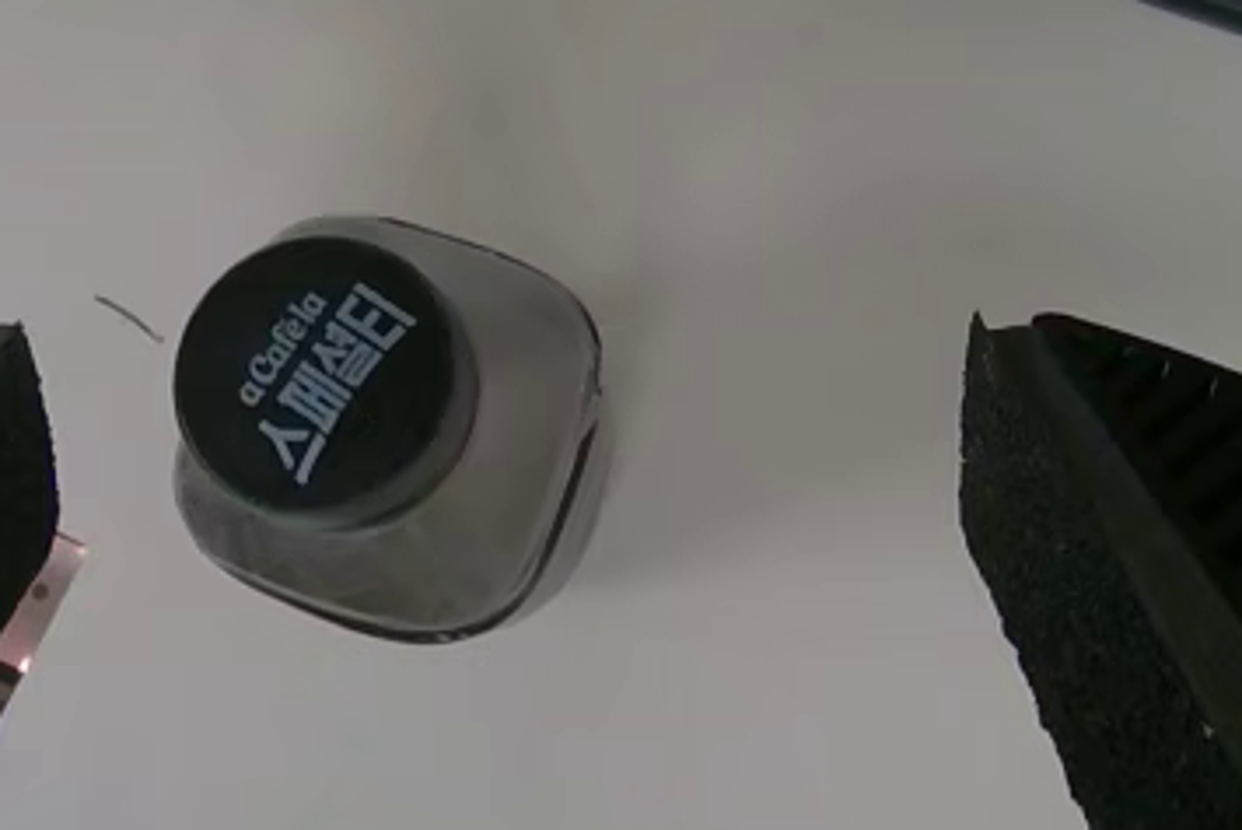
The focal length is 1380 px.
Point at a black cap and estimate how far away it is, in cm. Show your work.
Location: (327, 379)
Edge pixels: (176, 381), (474, 381)
Size in pixels = 474 - 176 = 298 px
Real size ~ 4.0 cm
Distance = focal length * real size / size in pixels = 1380 * 4.0 / 298 = 18.5 cm
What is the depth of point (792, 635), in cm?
32.9
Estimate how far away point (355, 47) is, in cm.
37.1
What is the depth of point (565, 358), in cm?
22.8
